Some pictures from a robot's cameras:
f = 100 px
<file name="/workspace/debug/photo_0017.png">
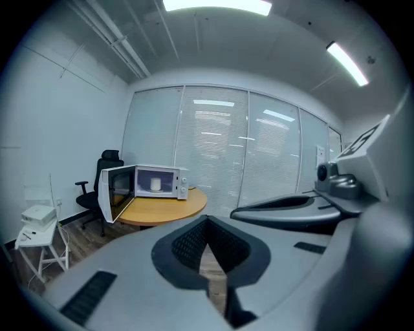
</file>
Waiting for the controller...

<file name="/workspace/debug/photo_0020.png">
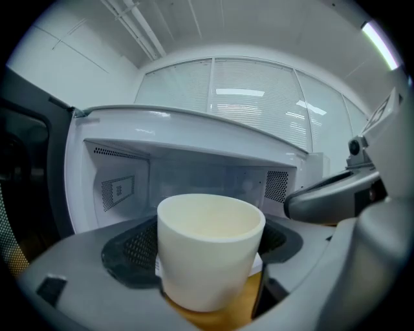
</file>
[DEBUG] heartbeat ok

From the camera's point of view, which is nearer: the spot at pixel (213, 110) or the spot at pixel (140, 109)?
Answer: The spot at pixel (140, 109).
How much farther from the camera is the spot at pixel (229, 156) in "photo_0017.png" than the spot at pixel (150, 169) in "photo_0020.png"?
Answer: 1.15 m.
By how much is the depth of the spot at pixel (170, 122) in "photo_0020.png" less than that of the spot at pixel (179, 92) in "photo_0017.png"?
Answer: 1.39 m.
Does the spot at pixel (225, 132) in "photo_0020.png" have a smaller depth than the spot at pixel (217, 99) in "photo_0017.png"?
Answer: Yes.
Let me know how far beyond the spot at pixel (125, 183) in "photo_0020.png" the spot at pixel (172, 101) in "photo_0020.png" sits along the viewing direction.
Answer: 0.79 m.
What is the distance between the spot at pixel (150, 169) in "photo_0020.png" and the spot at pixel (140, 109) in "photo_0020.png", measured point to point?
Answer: 0.28 m.
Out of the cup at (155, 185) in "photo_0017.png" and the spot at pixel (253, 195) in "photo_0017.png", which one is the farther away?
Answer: The spot at pixel (253, 195) in "photo_0017.png".
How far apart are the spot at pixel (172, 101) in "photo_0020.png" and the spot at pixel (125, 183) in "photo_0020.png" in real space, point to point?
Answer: 1.15 m.
